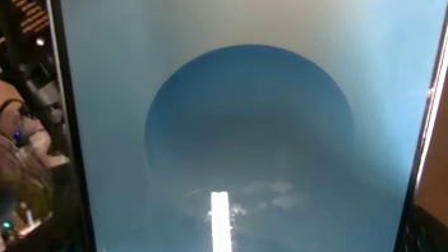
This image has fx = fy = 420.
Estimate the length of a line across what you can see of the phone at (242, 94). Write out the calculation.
Real span ≈ 7.3 cm
Opposite edges: (63, 94), (439, 94)
Apparent span = 439 - 63 = 376 px
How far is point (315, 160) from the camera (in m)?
0.08
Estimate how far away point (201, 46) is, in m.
0.07
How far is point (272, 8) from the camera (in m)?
0.07
